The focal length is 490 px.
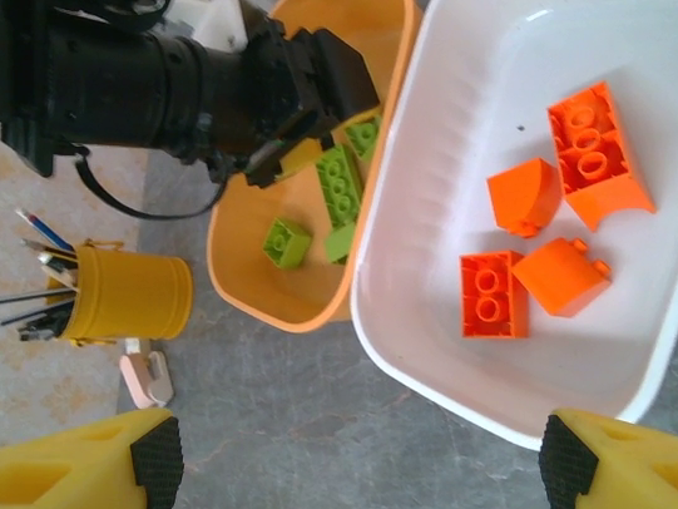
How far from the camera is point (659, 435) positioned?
7.6 cm

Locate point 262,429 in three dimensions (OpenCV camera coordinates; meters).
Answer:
(-0.065, 0.150, 0.426)

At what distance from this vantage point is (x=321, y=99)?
27.1 centimetres

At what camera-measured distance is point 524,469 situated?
0.269 meters

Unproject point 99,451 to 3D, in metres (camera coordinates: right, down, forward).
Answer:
(-0.035, 0.029, 0.073)

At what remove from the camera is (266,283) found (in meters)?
0.405

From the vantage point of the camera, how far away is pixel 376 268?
293mm

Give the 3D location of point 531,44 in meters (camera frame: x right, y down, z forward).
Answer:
(0.119, -0.129, 0.293)

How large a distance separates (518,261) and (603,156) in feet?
0.231

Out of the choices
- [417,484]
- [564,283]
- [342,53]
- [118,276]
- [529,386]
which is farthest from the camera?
[118,276]

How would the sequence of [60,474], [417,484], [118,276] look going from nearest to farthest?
1. [60,474]
2. [417,484]
3. [118,276]

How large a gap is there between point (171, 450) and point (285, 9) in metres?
0.362

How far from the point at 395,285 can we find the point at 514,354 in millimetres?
80

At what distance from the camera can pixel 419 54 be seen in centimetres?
27.5

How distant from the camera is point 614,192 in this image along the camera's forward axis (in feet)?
0.740

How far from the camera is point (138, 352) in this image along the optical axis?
0.544 m

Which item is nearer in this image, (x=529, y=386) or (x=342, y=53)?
(x=529, y=386)

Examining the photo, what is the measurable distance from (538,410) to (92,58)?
257mm

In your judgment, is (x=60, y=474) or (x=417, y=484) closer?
(x=60, y=474)

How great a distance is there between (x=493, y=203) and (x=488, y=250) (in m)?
0.041

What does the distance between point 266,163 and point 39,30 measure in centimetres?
13.2

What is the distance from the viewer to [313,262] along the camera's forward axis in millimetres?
404
